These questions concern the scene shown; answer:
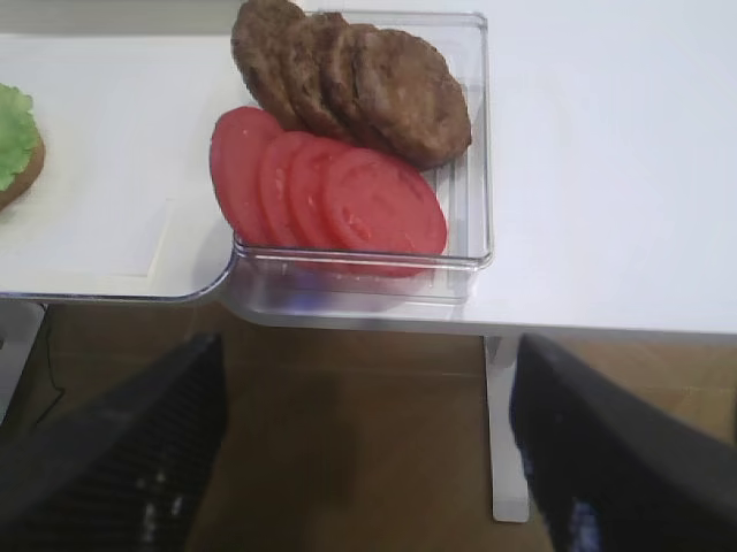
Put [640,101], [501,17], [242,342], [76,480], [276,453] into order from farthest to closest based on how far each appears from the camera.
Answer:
[242,342]
[276,453]
[501,17]
[640,101]
[76,480]

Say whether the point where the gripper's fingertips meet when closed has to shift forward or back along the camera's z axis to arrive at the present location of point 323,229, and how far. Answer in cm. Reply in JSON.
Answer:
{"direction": "forward", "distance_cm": 17.4}

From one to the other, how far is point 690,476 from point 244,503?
1080mm

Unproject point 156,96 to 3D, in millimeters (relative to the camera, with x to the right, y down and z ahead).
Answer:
(-156, -118, 410)

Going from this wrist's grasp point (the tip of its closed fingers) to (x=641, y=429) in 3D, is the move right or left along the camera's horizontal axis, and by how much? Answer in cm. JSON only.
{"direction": "right", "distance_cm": 3.8}

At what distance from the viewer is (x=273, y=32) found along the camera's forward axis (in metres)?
0.334

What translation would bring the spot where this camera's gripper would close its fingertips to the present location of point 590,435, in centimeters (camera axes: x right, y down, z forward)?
(3.3, 0.1, -3.7)

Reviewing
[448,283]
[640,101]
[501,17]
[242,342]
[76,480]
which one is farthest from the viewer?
[242,342]

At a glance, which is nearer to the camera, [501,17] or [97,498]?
[97,498]

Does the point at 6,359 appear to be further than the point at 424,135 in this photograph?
Yes

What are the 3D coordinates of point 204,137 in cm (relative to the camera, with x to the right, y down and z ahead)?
(-11.5, -8.4, 38.8)

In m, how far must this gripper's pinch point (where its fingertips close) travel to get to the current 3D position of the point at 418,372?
1.036

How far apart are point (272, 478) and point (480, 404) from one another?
418mm

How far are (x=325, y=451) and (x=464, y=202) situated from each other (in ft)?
2.717

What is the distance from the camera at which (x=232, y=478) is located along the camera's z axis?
1.046 meters

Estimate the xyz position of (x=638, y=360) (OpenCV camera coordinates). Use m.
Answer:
(0.529, 0.202, 1.124)

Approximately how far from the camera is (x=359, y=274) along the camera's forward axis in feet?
0.976

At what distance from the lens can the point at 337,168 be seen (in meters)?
0.313

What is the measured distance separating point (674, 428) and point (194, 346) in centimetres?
8.2

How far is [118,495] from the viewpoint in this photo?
75 millimetres

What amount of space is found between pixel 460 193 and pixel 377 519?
821mm

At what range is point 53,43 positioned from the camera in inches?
17.44

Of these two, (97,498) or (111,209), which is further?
(111,209)

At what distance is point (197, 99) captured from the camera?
407 mm

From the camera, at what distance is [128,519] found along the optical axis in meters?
0.078

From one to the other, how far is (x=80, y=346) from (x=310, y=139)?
100.6cm

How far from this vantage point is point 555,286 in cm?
32.5
